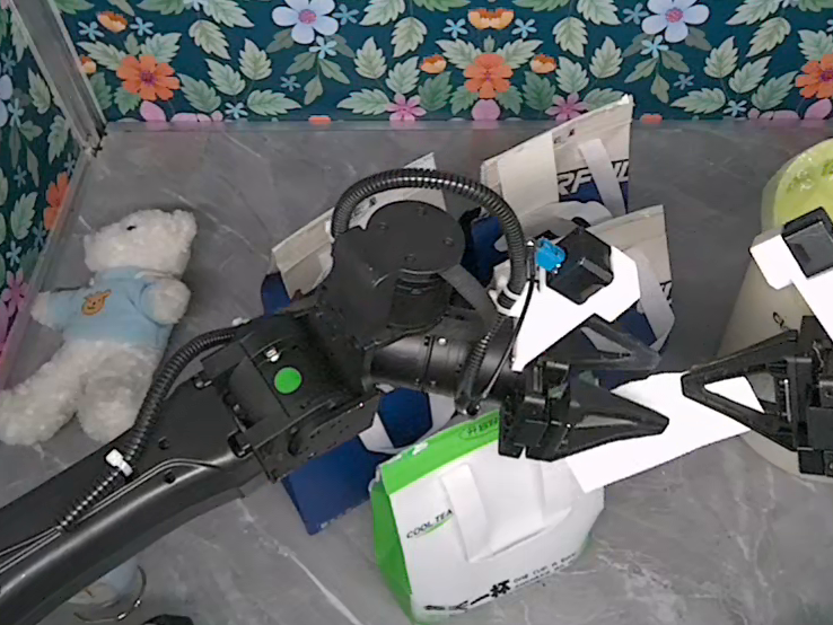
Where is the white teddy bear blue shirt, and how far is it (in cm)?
(111, 325), 94.2 cm
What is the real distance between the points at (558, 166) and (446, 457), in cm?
35.8
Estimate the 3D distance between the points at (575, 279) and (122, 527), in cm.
27.0
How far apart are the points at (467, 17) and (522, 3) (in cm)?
7.6
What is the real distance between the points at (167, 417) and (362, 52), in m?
0.788
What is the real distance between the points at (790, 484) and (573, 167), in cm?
41.5
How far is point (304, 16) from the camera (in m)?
1.118
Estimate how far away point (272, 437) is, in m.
0.445
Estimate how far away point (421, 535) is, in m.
0.689
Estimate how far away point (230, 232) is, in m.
1.111
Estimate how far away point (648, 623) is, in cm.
80.9
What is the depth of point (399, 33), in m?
1.146
